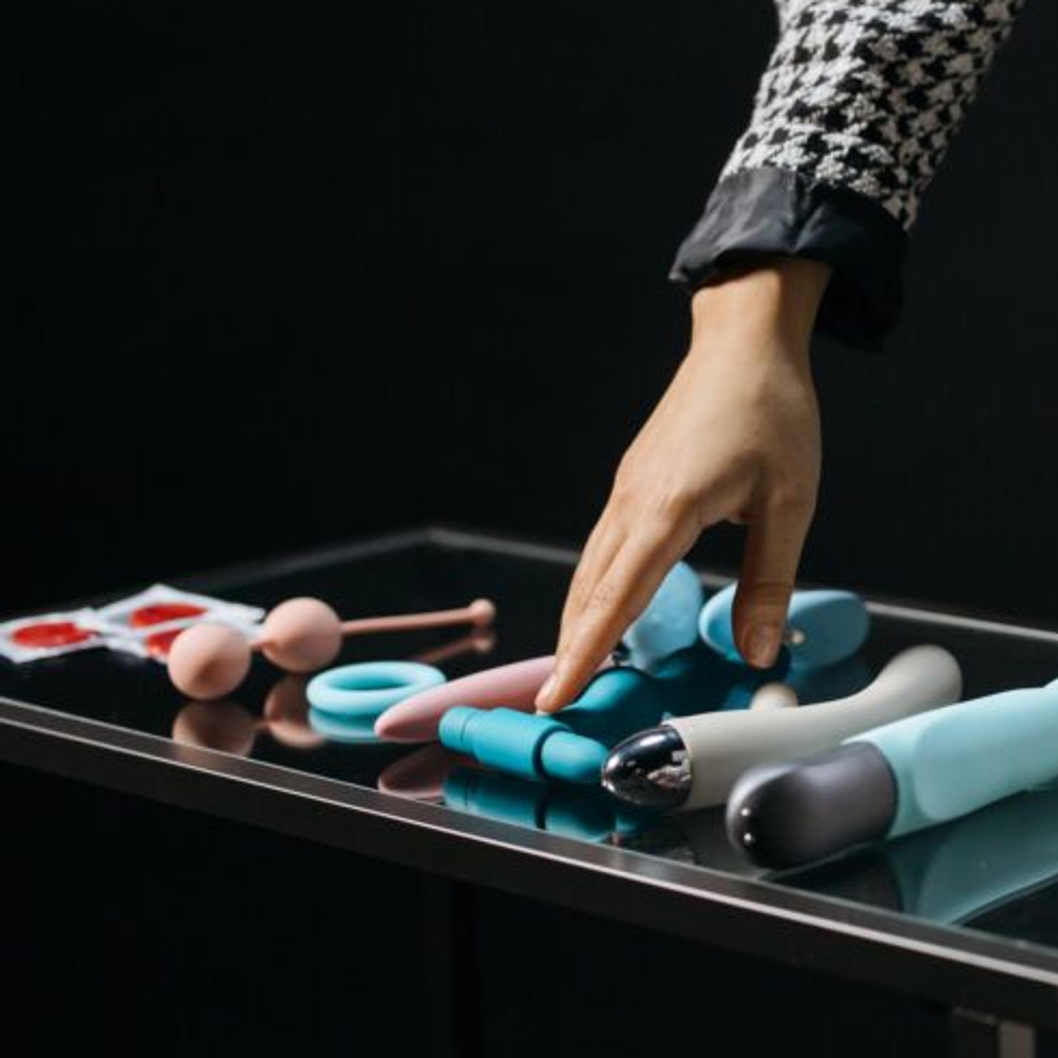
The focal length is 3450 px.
What is the depth value of the pink ball with handle at (288, 641)?
It's 1.56 m away.
Estimate the camera's range to the black satin cuff at (803, 234).
About 1.53 m.
Pick the nearer of the condom packet at (167, 619) and the teal sex toy with silver tip at (922, 771).
The teal sex toy with silver tip.
From the camera, how far is the surface at (59, 747)?
About 1.41 m from the camera.
Is the gap between the camera and the surface at (1046, 808) smaller than 3.1 m? Return a boolean.
true
Is the separation between the surface at (1039, 892) and the camera under 0.56 m? Return a boolean.
false
